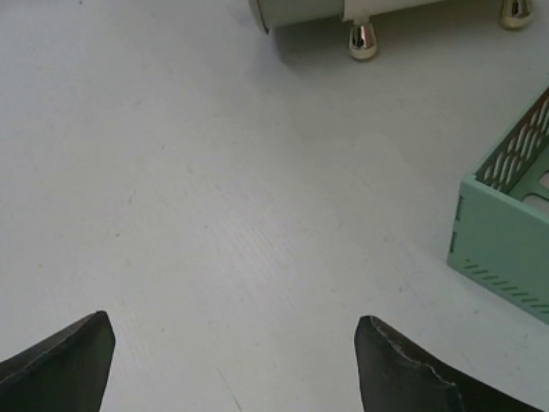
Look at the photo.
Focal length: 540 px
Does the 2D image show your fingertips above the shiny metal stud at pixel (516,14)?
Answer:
no
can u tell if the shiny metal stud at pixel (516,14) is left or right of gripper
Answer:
right
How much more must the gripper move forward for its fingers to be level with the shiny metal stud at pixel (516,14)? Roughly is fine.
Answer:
approx. 35 centimetres
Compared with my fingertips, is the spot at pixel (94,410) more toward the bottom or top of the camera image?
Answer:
bottom
